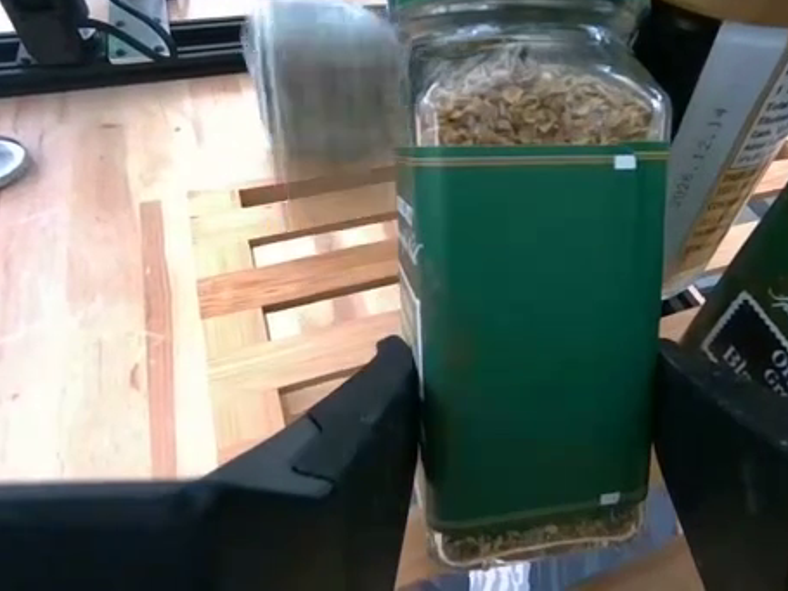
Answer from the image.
[request] Camera distance of the green label seen at <529, 220>?
[reply] 83 millimeters
[request] Relative to my fingertips, how far to the side is the green label seen at <529, 220>?
[reply] Left 3 millimeters
[request] What is the up/down distance the TCP must travel in the tool frame to align with the green-lidded jar seen at <534, 158>?
[reply] Up 43 millimeters
[request] In the image, to point at the green label seen at <529, 220>, up or down for the end effector?
[reply] Up
